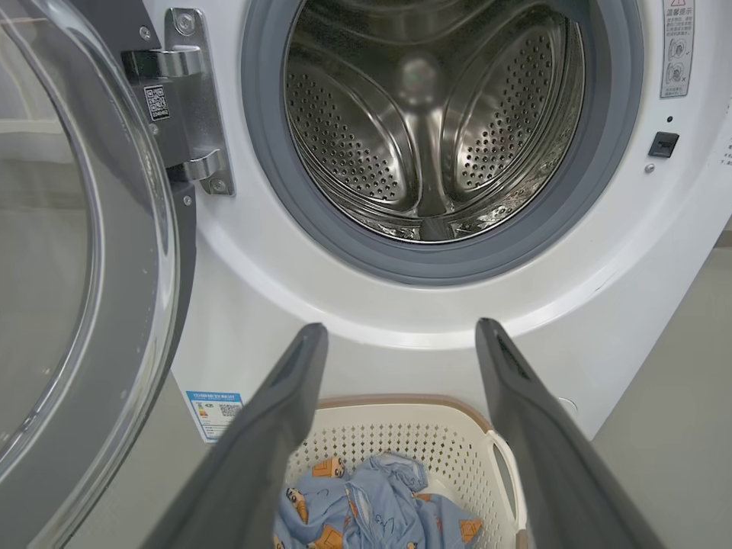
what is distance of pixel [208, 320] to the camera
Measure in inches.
15.9
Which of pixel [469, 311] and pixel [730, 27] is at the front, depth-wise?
pixel [730, 27]
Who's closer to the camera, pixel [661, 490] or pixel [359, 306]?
pixel [359, 306]
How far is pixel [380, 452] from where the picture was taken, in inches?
19.7
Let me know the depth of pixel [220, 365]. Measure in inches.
17.5
